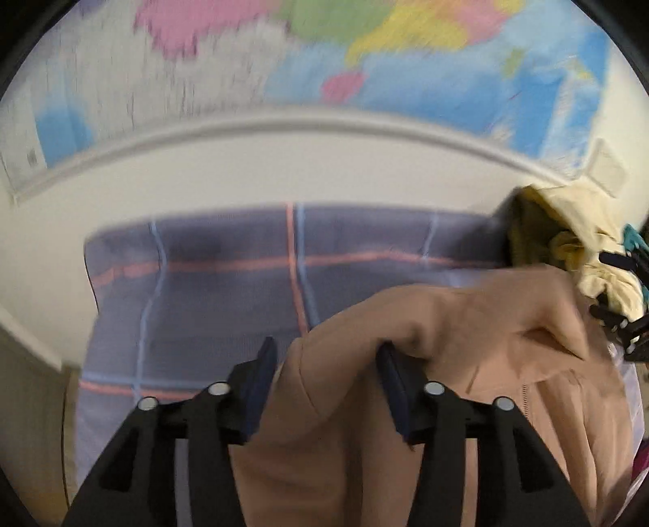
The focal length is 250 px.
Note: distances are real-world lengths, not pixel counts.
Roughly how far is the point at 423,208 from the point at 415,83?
14.4 centimetres

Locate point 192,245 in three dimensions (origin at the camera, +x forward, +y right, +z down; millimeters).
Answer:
(243, -148, -34)

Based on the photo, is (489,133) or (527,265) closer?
(489,133)

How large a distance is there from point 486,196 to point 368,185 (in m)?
0.161

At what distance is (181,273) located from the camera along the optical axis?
0.254 metres

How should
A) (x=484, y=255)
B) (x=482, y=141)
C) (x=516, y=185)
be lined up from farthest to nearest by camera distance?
(x=484, y=255), (x=516, y=185), (x=482, y=141)

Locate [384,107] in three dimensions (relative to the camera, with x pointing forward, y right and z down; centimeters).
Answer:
(17.4, 5.0, -14.6)

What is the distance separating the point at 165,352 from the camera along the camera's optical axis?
0.187 metres

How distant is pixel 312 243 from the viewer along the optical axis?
10.43 inches

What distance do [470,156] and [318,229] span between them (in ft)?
0.618

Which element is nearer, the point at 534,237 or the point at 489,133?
the point at 489,133

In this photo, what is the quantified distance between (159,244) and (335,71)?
9.80 inches

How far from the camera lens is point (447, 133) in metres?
0.193

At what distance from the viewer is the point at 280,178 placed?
0.716 feet

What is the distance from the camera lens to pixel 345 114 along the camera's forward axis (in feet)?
0.580

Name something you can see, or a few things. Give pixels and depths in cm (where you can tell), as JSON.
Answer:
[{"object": "bed", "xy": [211, 300], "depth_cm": 23.7}, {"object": "pink garment", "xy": [467, 324]}]

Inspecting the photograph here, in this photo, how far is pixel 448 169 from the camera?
225 millimetres

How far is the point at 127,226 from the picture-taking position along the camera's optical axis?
0.712 feet
